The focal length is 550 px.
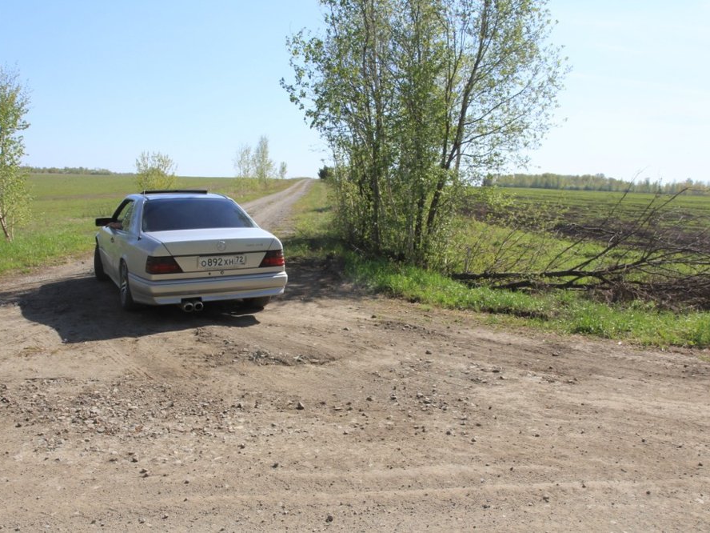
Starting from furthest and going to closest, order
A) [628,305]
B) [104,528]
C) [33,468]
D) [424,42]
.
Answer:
1. [424,42]
2. [628,305]
3. [33,468]
4. [104,528]

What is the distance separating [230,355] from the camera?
19.3 ft

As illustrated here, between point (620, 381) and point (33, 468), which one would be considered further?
point (620, 381)

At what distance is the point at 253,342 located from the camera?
20.8 feet

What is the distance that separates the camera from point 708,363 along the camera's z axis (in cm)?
634

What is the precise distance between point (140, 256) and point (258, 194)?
60.7 m

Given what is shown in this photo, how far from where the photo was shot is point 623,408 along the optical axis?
4.85 metres

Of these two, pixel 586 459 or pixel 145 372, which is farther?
pixel 145 372

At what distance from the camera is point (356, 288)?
33.7ft

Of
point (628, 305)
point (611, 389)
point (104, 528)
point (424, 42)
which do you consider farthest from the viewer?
point (424, 42)

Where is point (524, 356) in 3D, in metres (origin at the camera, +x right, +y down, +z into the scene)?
(1.96, 1.04, 6.37)

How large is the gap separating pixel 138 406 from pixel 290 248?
10.3 m

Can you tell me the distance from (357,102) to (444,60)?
2095 mm

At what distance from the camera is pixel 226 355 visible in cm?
589

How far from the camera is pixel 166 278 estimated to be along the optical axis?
6.79m

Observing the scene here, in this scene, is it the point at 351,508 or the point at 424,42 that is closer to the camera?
the point at 351,508

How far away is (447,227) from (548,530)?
32.4 ft

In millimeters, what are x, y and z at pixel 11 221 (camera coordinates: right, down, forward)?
(-13125, -1728, 21041)

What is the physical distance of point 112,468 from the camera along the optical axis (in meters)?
3.63

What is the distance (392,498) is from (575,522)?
1.04 meters

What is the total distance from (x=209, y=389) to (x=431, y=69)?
895 cm

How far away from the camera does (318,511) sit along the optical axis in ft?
10.5

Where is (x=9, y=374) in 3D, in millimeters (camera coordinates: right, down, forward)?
(-3257, 1023, 5198)
